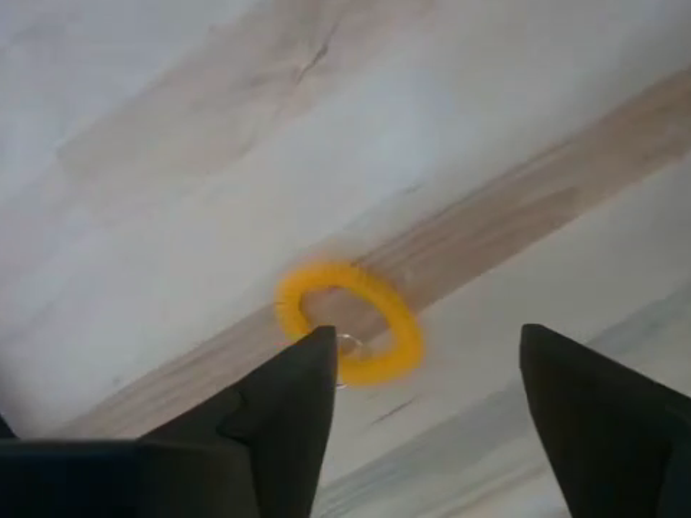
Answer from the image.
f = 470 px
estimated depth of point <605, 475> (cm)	6.9
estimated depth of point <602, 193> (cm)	16.5
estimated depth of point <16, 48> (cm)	19.1
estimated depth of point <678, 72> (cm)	15.7
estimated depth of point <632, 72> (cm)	15.9
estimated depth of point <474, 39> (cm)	16.5
